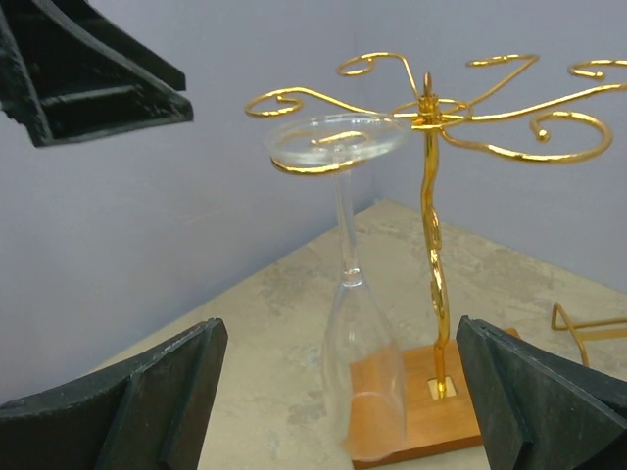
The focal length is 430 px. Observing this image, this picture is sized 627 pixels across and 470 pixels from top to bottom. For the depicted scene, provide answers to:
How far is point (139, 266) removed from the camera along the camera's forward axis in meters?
0.643

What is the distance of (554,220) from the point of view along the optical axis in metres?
0.559

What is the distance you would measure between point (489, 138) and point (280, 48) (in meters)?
0.340

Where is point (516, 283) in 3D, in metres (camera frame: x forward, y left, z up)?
(0.572, -0.284, -0.068)

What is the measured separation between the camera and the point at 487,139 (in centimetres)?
59.4

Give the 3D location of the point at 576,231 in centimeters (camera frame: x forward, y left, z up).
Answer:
(53.7, -35.0, 0.5)

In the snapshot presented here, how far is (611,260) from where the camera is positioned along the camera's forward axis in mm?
512

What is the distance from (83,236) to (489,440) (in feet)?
1.947

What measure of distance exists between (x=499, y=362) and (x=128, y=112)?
24.5cm

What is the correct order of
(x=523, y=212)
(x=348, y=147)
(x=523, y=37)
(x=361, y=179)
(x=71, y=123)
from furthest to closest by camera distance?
(x=361, y=179)
(x=523, y=212)
(x=523, y=37)
(x=71, y=123)
(x=348, y=147)

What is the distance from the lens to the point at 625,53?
410 mm

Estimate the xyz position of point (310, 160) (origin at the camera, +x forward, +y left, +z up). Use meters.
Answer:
(0.196, 0.001, 0.034)

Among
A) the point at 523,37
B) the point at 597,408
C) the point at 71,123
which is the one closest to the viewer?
the point at 597,408

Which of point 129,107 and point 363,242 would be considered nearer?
point 129,107

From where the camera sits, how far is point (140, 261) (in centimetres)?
64.0

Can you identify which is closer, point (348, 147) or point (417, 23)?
point (348, 147)

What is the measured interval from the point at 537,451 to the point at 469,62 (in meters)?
0.567

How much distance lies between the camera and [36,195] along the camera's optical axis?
544 millimetres

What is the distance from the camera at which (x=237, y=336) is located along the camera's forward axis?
2.003 ft

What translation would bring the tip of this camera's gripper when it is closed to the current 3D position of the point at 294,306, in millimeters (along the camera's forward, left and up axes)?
(489, 37, -69)

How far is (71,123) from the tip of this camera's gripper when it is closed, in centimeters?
20.5

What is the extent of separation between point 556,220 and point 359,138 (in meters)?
0.471

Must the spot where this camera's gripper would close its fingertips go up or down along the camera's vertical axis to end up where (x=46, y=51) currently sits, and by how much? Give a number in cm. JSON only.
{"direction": "up", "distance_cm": 13.4}

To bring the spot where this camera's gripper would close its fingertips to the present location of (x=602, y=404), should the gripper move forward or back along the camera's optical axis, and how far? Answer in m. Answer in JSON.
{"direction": "back", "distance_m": 0.080}

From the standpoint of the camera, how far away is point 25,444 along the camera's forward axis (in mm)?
59

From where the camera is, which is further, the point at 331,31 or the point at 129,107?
the point at 331,31

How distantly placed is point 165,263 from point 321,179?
0.998ft
